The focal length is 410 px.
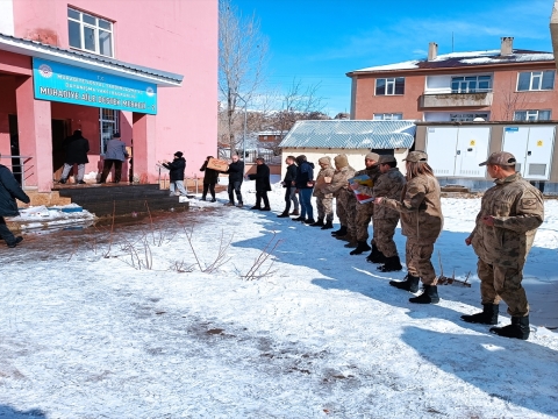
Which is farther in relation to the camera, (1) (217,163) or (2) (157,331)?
(1) (217,163)

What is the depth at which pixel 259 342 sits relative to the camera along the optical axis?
3.52 m

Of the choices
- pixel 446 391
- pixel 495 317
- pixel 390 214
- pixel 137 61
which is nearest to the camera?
pixel 446 391

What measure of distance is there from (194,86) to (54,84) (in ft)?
22.8

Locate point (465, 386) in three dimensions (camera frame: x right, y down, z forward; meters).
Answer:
(1.31, 1.24, 2.80)

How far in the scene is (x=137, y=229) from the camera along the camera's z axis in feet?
28.7

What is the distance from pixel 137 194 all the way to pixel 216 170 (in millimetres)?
2637

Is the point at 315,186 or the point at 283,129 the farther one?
the point at 283,129

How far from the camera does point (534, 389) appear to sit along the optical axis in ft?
9.02

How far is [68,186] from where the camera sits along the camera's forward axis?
10795 millimetres

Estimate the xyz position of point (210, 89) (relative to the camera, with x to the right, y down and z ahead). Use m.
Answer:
(-2.85, -5.07, 17.29)

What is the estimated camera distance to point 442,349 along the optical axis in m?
3.32

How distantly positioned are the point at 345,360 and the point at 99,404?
1.76 m

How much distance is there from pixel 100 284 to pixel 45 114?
6914 millimetres

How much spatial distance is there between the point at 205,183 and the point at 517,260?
11.3m

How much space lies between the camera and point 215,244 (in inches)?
294

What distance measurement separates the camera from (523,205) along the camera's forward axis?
3286 millimetres

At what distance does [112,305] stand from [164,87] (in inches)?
482

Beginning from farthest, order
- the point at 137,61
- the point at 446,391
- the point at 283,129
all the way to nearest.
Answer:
the point at 283,129
the point at 137,61
the point at 446,391

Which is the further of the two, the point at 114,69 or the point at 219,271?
the point at 114,69

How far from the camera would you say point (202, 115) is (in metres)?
16.9

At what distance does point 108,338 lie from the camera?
3.57 m

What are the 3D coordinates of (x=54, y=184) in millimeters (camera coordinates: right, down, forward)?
(-6090, -679, 11341)
